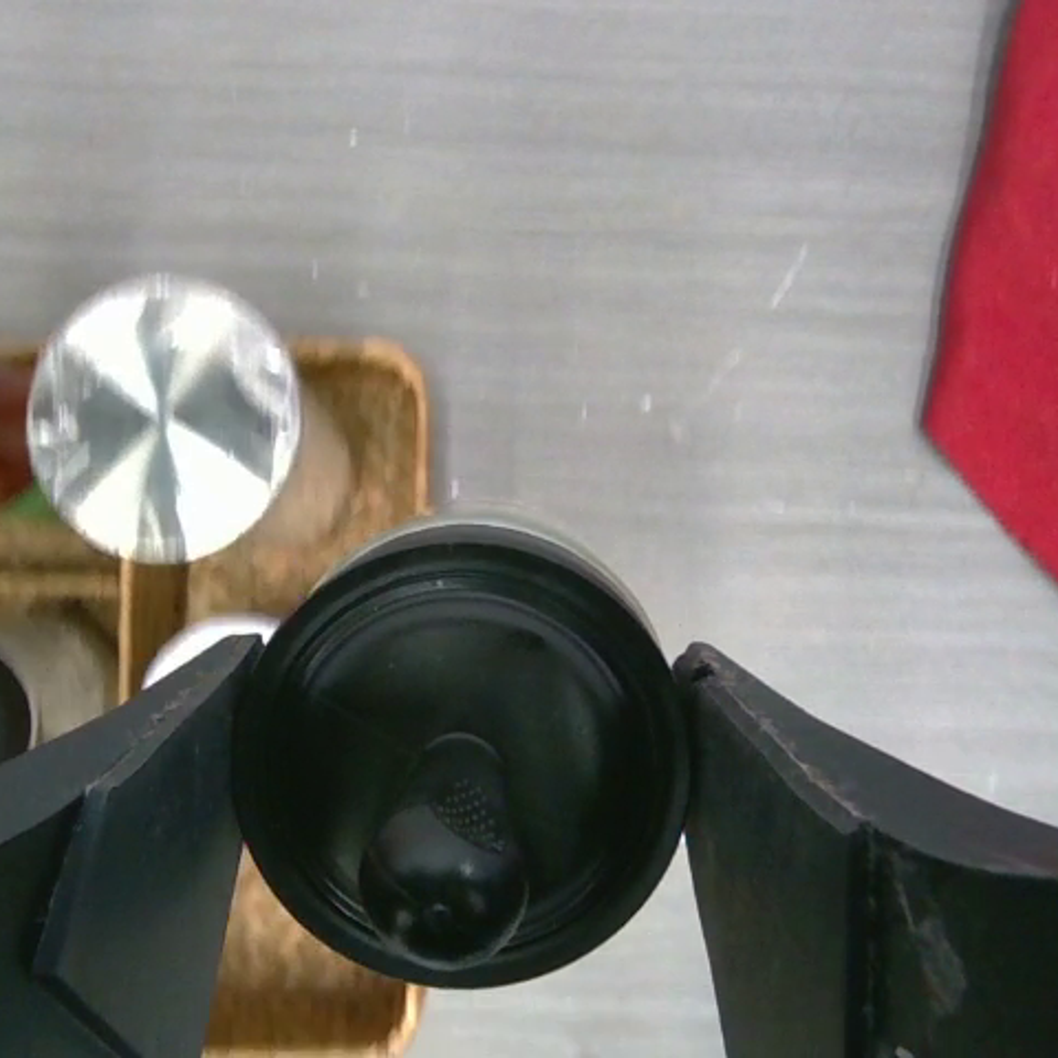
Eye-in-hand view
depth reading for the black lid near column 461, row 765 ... 0.11 meters
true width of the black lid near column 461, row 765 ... 0.06 meters
